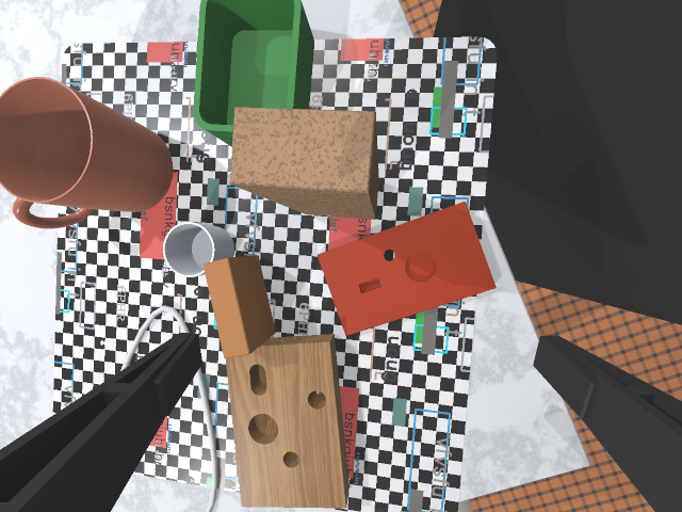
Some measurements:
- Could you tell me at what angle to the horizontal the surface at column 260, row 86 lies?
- about 0 deg
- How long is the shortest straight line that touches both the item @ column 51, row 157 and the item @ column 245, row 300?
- about 10 cm
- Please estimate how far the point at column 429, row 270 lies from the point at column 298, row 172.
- about 18 cm
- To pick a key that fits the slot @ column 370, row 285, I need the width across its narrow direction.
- about 1 cm
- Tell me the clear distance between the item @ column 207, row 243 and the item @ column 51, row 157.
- about 5 cm
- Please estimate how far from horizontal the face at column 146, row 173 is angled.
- about 88 deg
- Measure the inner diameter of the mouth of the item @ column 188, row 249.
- about 5 cm
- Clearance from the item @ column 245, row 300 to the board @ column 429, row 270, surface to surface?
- about 6 cm
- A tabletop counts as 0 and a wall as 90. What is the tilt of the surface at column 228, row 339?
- about 0 deg
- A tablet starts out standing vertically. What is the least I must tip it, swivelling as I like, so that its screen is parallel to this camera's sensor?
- about 82 deg
